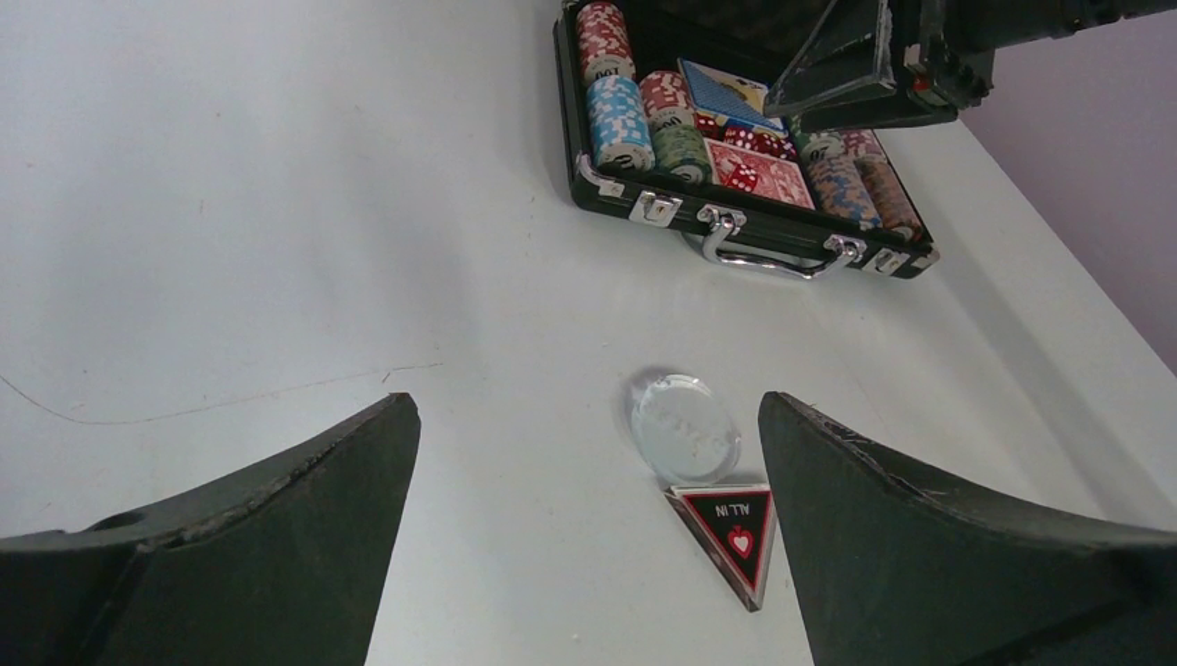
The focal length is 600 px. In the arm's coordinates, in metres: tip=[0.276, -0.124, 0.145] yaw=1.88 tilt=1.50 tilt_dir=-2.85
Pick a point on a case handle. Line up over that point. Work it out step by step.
Case handle: pixel (725, 218)
Going straight down, the gripper lands at: (472, 549)
Error right in the image: about 0.131 m
Error up in the image: about 0.209 m
Image right, in the arm's axes = (cos(yaw), sin(yaw)) = (cos(1.88), sin(1.88)) = (-0.304, 0.953)
Image up, in the arm's axes = (-sin(yaw), cos(yaw)) = (-0.953, -0.304)
Move = error right * image right + error up * image up = 0.131 * (-0.304, 0.953) + 0.209 * (-0.953, -0.304) = (-0.239, 0.061) m
Goal = tip + move = (0.276, -0.124) + (-0.239, 0.061) = (0.037, -0.063) m
Distance to move = sqrt((-0.239)^2 + 0.061^2) = 0.247 m
Lined up before the move (within 0.02 m)? 0.247 >= 0.02, so no
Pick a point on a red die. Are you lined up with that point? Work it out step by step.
Red die: pixel (741, 181)
Going straight down, the gripper lands at: (472, 549)
Error right in the image: about 0.157 m
Error up in the image: about 0.264 m
Image right, in the arm's axes = (cos(yaw), sin(yaw)) = (cos(1.88), sin(1.88)) = (-0.304, 0.953)
Image up, in the arm's axes = (-sin(yaw), cos(yaw)) = (-0.953, -0.304)
Move = error right * image right + error up * image up = 0.157 * (-0.304, 0.953) + 0.264 * (-0.953, -0.304) = (-0.299, 0.069) m
Goal = tip + move = (0.276, -0.124) + (-0.299, 0.069) = (-0.023, -0.055) m
Distance to move = sqrt((-0.299)^2 + 0.069^2) = 0.307 m
Lined up (within 0.02 m)? 0.307 >= 0.02, so no
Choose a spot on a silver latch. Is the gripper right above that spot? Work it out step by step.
Silver latch: pixel (655, 208)
Going straight down, the gripper lands at: (472, 549)
Error right in the image: about 0.084 m
Error up in the image: about 0.207 m
Image right, in the arm's axes = (cos(yaw), sin(yaw)) = (cos(1.88), sin(1.88)) = (-0.304, 0.953)
Image up, in the arm's axes = (-sin(yaw), cos(yaw)) = (-0.953, -0.304)
Move = error right * image right + error up * image up = 0.084 * (-0.304, 0.953) + 0.207 * (-0.953, -0.304) = (-0.223, 0.017) m
Goal = tip + move = (0.276, -0.124) + (-0.223, 0.017) = (0.053, -0.107) m
Distance to move = sqrt((-0.223)^2 + 0.017^2) = 0.224 m
Lined up (within 0.02 m)? 0.224 >= 0.02, so no
